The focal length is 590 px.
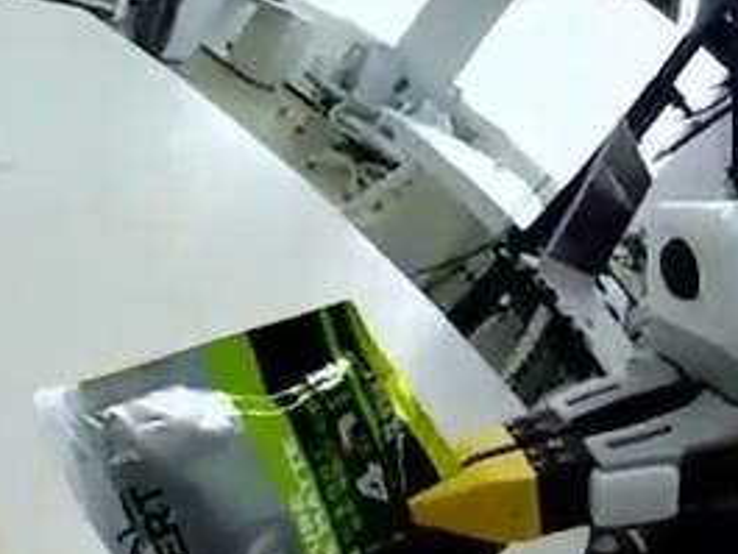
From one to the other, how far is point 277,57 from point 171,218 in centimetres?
449.2

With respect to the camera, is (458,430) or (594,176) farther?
(594,176)

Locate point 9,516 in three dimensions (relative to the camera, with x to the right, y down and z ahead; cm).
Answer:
(-14.9, 10.0, 20.0)

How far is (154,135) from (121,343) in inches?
14.38

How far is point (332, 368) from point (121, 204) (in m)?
0.33

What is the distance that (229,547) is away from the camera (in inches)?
6.25

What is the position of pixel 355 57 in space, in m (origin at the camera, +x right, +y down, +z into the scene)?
(-0.017, -1.721, 4.436)

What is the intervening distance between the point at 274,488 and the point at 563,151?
4955 millimetres

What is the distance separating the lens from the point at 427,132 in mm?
2443

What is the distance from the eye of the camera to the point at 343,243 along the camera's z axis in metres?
0.70

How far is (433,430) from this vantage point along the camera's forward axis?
0.22 m

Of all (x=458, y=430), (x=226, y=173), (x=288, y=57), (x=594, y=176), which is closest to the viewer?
(x=458, y=430)

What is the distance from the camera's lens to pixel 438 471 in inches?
8.29

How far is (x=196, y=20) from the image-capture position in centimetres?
378.1

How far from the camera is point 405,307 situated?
0.66 metres

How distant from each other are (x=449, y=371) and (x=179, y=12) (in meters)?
3.63

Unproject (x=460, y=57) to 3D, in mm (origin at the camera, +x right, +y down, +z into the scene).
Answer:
(880, -1877, 4813)

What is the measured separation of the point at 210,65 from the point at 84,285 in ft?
15.14

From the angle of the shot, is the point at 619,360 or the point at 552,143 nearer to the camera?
the point at 619,360

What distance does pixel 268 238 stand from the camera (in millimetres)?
581

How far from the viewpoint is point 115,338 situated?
1.086 feet

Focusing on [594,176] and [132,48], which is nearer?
[594,176]

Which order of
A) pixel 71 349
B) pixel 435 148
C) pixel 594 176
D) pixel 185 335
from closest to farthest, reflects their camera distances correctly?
1. pixel 71 349
2. pixel 185 335
3. pixel 594 176
4. pixel 435 148
